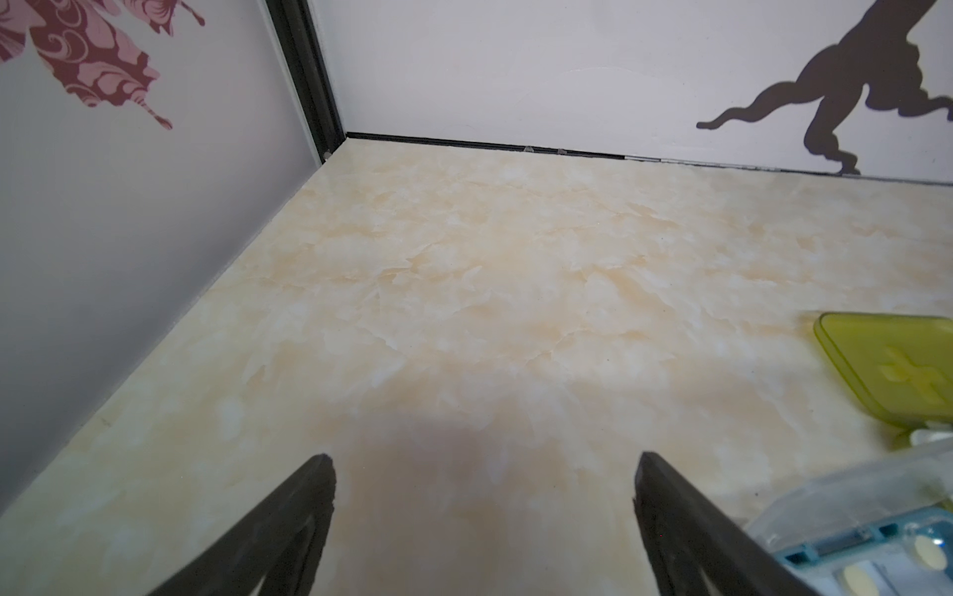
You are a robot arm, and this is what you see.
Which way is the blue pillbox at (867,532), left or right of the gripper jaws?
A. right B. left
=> A
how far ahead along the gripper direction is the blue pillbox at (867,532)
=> 1.9 centimetres
